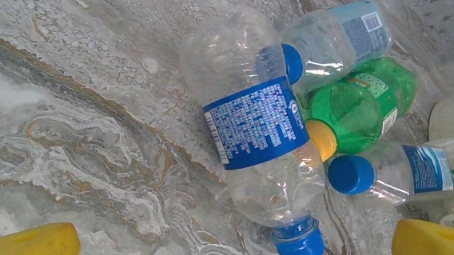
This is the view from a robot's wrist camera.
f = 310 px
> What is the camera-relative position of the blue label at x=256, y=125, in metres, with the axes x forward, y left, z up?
0.172, -0.015, -0.002
